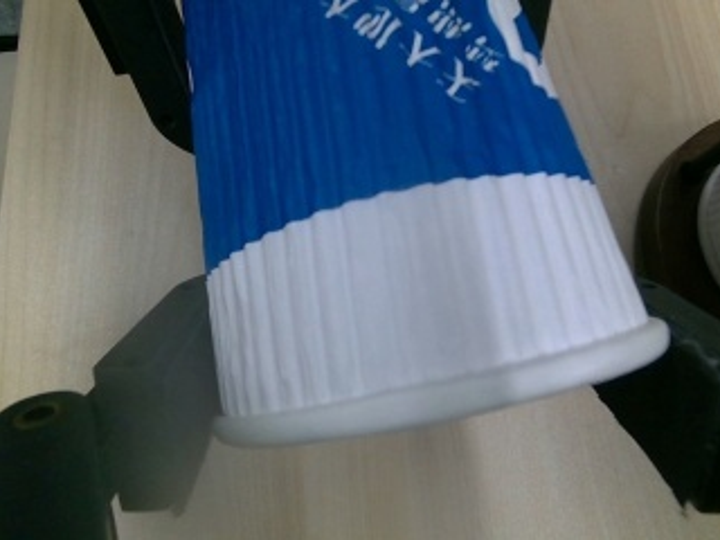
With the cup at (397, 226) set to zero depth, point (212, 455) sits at 103 mm.
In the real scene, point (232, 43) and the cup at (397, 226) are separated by 34 mm, point to point.
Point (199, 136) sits 69 mm from the camera.
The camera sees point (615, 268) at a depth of 64 mm.
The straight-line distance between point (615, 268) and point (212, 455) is 139 mm.
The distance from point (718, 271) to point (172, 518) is 191 mm.
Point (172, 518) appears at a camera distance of 154 mm.
